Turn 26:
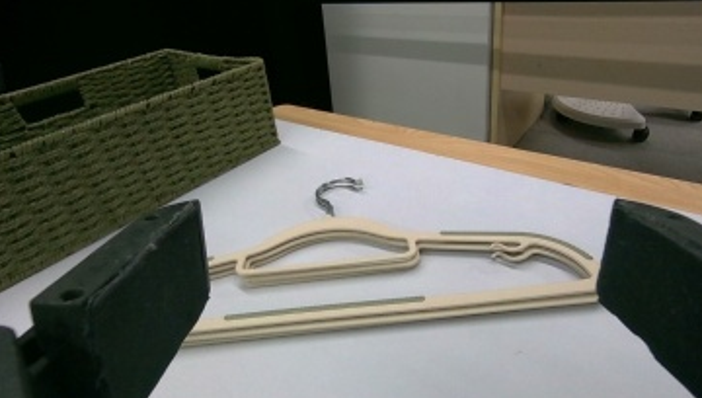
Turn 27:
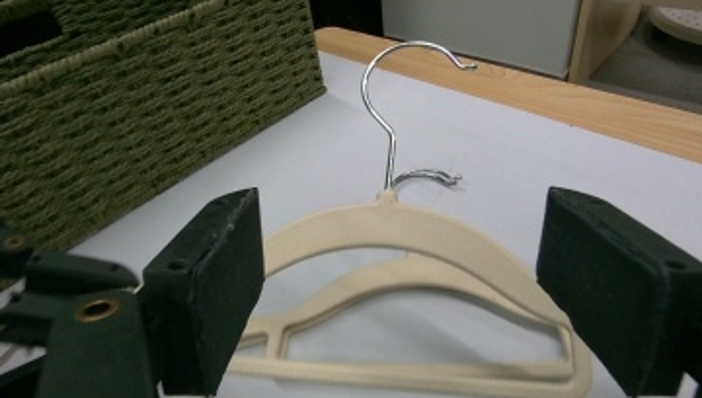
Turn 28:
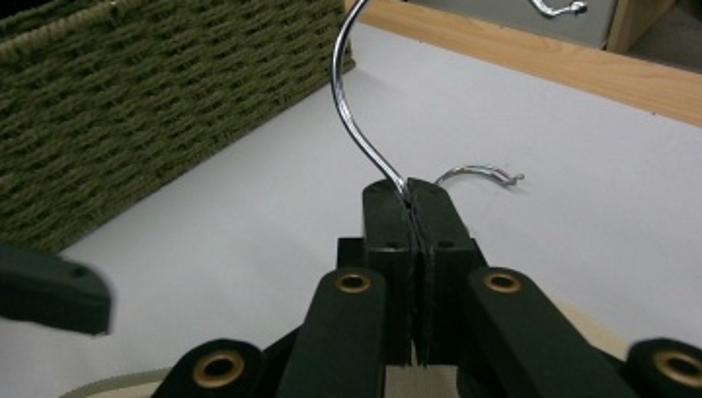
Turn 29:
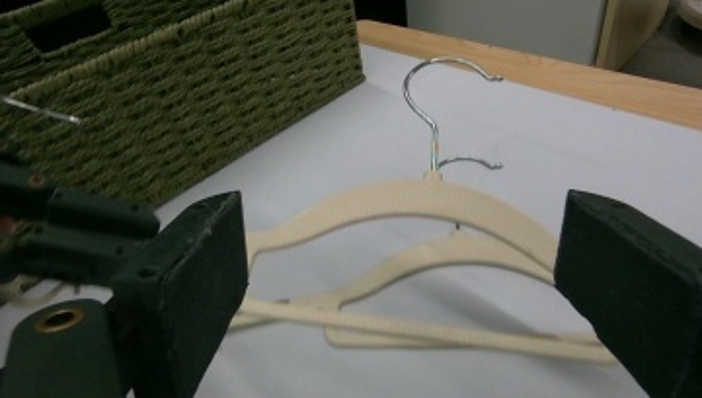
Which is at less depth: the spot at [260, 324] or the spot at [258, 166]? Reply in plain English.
The spot at [260, 324], I think.
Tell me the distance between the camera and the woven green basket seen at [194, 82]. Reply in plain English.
The woven green basket seen at [194, 82] sits about 321 mm away.
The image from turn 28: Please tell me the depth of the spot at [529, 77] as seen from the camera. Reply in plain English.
It's 319 mm away.
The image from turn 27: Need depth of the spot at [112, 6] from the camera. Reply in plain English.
Close to 484 mm.
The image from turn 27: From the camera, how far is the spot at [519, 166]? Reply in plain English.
About 302 mm from the camera.
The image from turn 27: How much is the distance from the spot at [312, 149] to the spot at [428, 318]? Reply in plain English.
Around 186 mm, point to point.
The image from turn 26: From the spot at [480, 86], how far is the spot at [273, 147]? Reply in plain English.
Just about 1143 mm.
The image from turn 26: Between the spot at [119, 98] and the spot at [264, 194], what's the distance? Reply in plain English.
Roughly 346 mm.
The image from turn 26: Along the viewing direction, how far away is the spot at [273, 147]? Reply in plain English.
That's 605 mm.
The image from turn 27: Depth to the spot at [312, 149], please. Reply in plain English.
Around 362 mm.
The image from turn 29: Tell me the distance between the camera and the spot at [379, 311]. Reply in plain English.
The depth is 237 mm.
